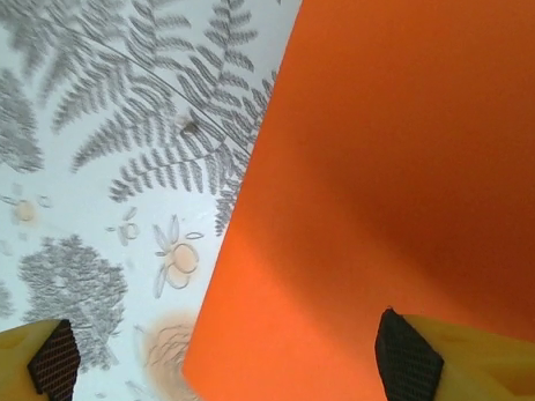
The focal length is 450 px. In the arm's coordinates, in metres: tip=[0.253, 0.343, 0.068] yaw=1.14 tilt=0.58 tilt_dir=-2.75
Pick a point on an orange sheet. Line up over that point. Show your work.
Orange sheet: pixel (417, 183)
Where the gripper would land: (295, 276)
Error right in the image ~ 0.034 m
Error up in the image ~ 0.029 m
Image right, in the arm's axes = (cos(yaw), sin(yaw)) = (cos(1.14), sin(1.14)) = (0.418, 0.909)
Image up, in the arm's axes = (-sin(yaw), cos(yaw)) = (-0.909, 0.418)
Move = error right * image right + error up * image up = 0.034 * (0.418, 0.909) + 0.029 * (-0.909, 0.418) = (-0.012, 0.043) m
Goal = tip + move = (0.253, 0.343) + (-0.012, 0.043) = (0.241, 0.386) m
Distance to move = sqrt((-0.012)**2 + 0.043**2) = 0.045 m
Already lined up (within 0.02 m)? 0.045 >= 0.02, so no
